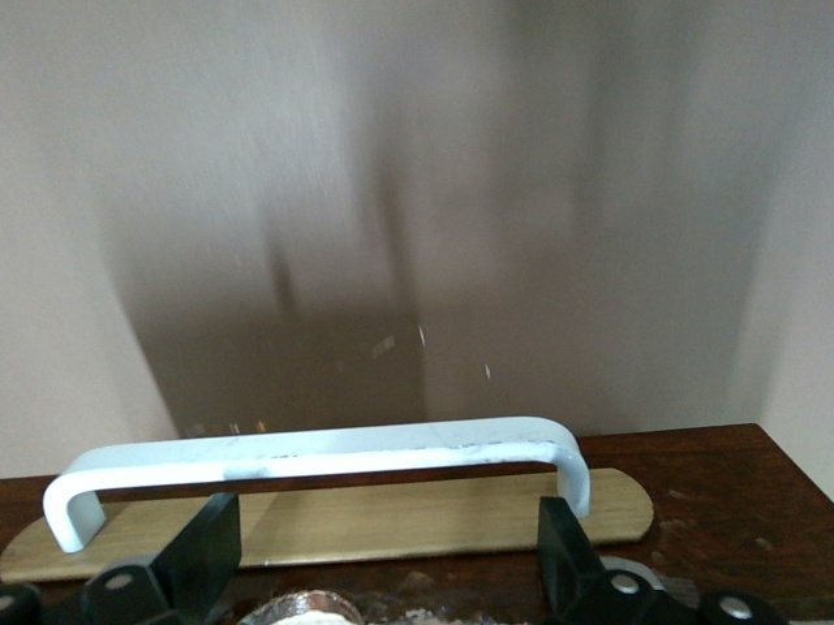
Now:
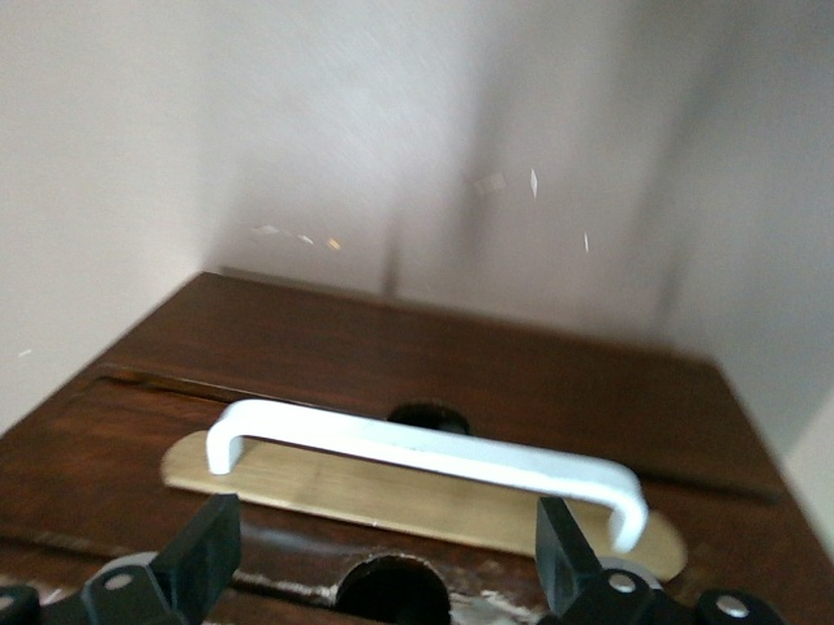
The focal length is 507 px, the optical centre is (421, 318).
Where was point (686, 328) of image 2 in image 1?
[604, 417]
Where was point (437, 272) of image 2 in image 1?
hidden
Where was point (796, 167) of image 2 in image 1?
[647, 269]
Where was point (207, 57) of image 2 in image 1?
[98, 304]
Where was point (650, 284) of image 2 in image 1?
[558, 390]
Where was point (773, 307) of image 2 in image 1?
[675, 382]
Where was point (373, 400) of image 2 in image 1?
hidden
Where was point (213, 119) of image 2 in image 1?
[118, 350]
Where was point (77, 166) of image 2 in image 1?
[5, 415]
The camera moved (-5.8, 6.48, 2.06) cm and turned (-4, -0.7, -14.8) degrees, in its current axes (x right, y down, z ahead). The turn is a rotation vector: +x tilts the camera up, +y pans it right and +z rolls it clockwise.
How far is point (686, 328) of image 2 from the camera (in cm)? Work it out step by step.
Match in image 1: (604, 417)
Lens distortion: small
Corrected for the turn = (604, 417) rotated by (4, 0.7, 14.8) degrees = (582, 425)
Shift in x = 582 - 686 = -104 px
Pixels from centre = 582 - 421 = 161 px
Depth = (focal length * move right - pixels from centre * move ahead) / shift = (507 * (-5.8) - 161 * 2.06) / (-104) = (-2940.6 - 331.66) / (-104) = -3272.26 / (-104) = 31.5 cm
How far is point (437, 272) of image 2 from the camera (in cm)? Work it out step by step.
Match in image 1: hidden, so can't triangulate
Estimated depth: about 31.5 cm
